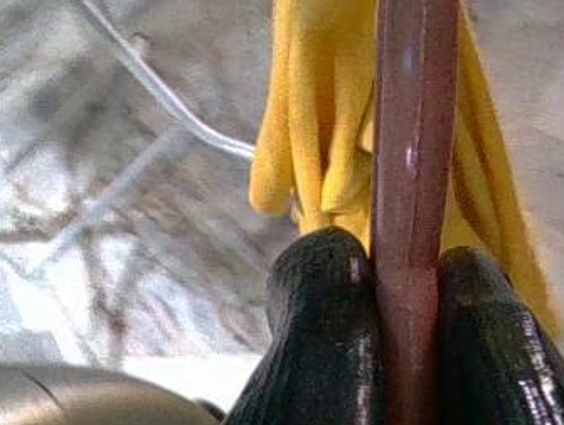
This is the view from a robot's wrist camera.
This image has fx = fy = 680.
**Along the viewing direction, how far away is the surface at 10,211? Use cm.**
about 127.4 centimeters

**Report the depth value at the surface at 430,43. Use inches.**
about 3.4 inches

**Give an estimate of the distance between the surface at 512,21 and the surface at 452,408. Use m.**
about 1.139 meters

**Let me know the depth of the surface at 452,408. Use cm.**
about 6.5 centimeters

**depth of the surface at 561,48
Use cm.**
about 103.7 centimeters

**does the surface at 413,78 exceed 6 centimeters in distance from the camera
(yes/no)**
yes

